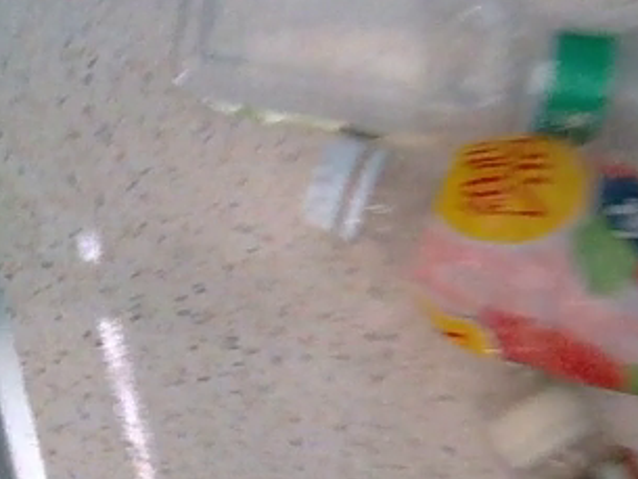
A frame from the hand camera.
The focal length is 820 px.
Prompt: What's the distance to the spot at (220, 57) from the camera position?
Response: 12.6 in

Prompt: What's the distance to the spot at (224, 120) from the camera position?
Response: 12.4 in

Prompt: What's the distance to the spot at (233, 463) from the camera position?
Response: 11.7 in

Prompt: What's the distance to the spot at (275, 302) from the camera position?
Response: 11.9 in

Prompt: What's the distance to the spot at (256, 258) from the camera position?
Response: 12.0 in

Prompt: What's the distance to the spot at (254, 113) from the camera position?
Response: 12.3 in

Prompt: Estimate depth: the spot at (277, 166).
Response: 12.2 in

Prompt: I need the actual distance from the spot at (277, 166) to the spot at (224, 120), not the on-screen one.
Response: 1.1 in

